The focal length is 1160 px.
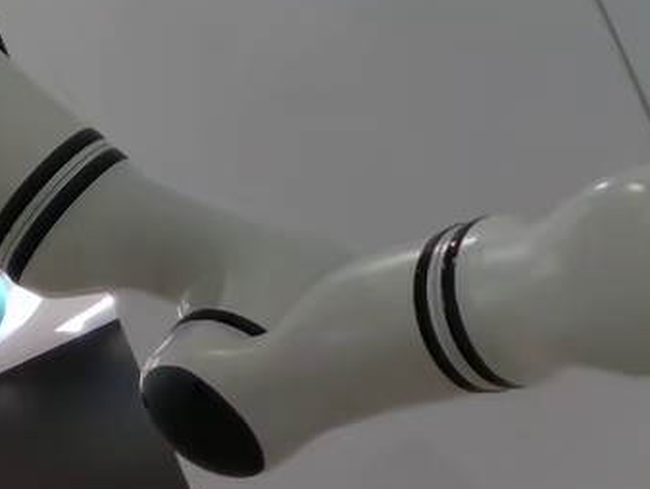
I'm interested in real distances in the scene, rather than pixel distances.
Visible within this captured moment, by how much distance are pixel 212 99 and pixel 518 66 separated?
223 mm

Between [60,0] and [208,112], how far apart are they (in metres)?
0.15

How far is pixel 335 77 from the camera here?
84.1 cm

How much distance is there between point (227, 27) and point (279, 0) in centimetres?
4.3

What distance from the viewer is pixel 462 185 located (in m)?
0.82

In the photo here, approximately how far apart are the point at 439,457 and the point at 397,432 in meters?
0.04

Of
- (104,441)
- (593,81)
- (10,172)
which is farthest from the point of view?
(104,441)

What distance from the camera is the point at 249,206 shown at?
86.5cm

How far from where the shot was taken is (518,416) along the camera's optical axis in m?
0.82

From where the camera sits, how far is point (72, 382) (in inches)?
199.63

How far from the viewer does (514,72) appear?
0.81 m

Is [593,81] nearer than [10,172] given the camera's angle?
No

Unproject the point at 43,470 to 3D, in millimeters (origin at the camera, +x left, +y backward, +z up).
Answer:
(1251, -5119, -1005)

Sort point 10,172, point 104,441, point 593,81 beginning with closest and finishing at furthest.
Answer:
point 10,172 < point 593,81 < point 104,441

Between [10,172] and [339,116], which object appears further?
[339,116]

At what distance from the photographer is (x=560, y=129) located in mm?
806

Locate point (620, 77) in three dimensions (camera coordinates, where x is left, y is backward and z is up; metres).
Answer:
(-0.198, -0.797, 0.112)

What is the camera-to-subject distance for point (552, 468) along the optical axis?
815 mm

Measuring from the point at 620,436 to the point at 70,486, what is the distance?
4593 mm

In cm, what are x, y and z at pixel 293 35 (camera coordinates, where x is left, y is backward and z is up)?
(2.3, -84.7, 15.1)

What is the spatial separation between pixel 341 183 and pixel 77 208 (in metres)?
0.31

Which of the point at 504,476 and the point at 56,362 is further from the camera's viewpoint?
the point at 56,362

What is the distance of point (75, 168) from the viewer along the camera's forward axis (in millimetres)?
561
